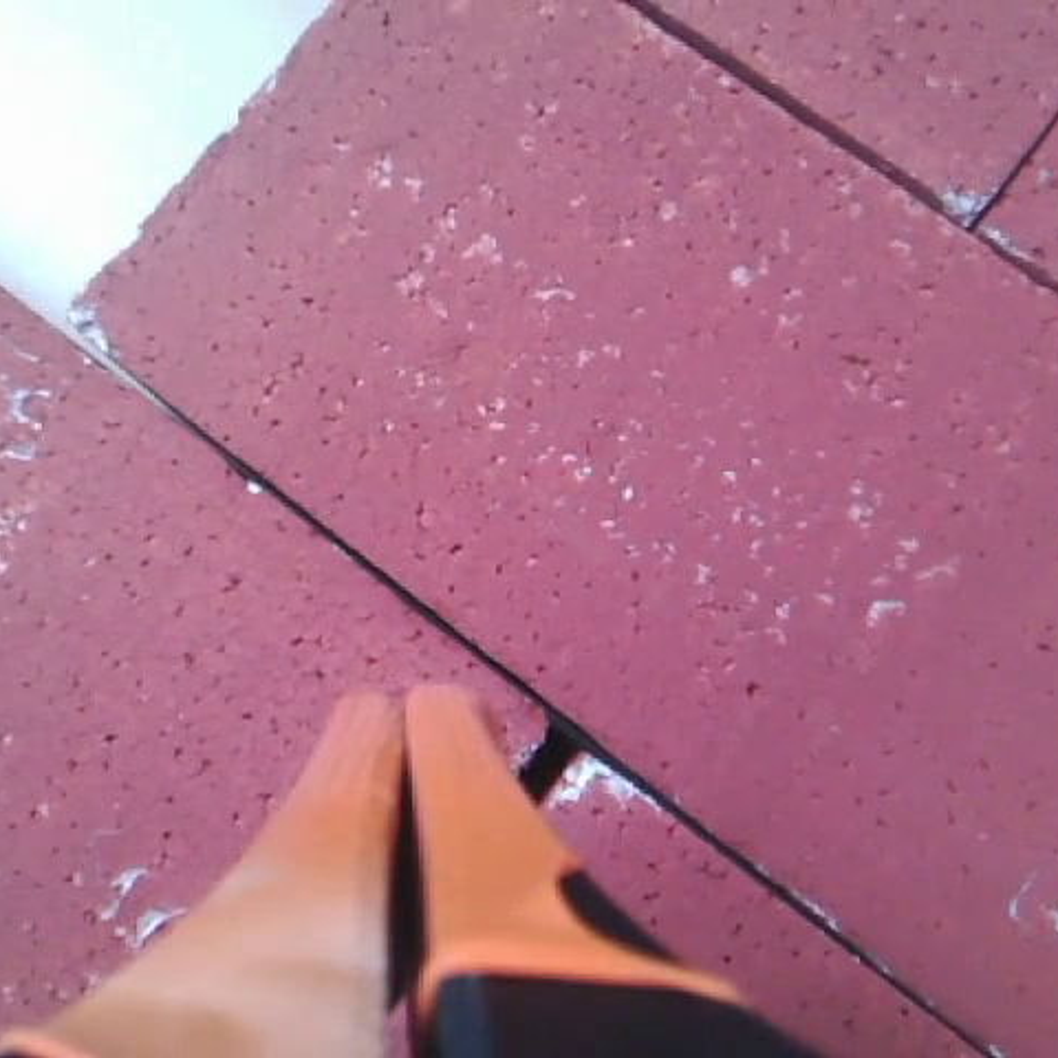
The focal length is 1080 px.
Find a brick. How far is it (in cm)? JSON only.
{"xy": [719, 435], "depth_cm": 20.3}
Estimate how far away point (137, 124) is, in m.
0.221
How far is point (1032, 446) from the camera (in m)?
0.199
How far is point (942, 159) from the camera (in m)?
0.209
